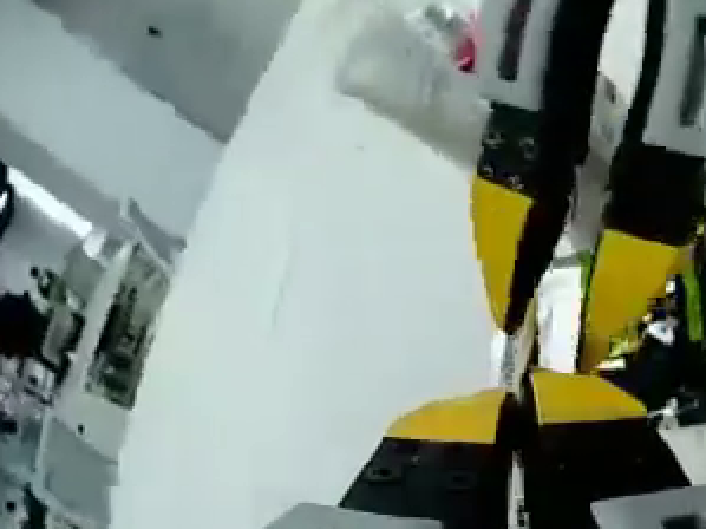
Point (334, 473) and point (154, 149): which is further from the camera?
point (154, 149)
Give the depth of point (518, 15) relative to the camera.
11.7 centimetres
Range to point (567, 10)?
10.9 centimetres
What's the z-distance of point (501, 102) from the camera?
12.8 centimetres
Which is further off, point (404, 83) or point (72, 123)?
point (72, 123)
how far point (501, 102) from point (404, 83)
8.4 centimetres
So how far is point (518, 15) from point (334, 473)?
37.5 centimetres
